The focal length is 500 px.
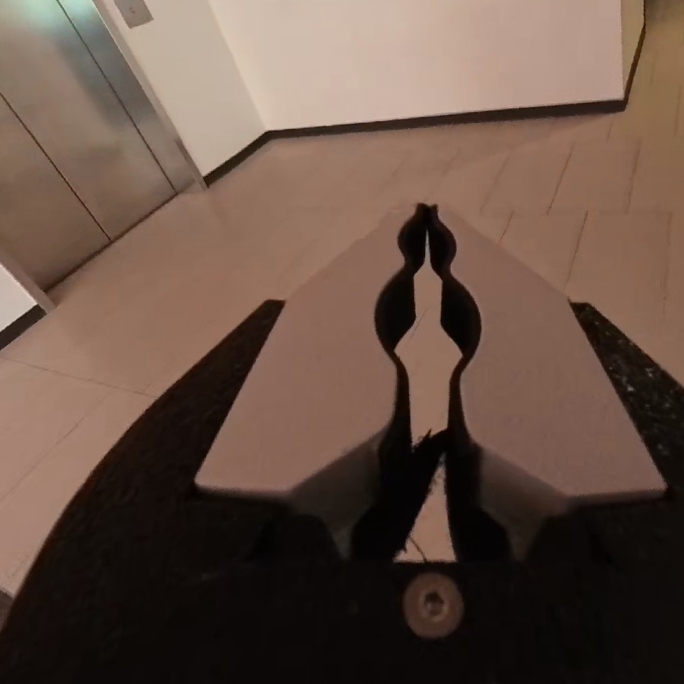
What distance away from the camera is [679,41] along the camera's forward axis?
2.665 meters

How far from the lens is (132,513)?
0.232ft

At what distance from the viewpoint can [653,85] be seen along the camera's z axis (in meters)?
2.359

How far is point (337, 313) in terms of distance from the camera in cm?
9.5

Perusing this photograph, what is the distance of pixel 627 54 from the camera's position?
2.268 metres

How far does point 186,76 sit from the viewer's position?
310.5 cm

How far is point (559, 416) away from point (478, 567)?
1.05 inches

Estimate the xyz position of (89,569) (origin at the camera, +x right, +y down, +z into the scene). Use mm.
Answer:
(-27, 24, 67)

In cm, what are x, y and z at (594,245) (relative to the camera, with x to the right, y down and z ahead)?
(92.9, -35.8, 167.2)

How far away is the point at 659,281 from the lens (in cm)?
145.0

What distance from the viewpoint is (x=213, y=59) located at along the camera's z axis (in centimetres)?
321.3

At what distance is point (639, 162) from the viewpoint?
1.920 metres

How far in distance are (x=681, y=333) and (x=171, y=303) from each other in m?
2.070

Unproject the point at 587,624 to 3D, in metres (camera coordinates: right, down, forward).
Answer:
(0.024, 0.027, 0.050)
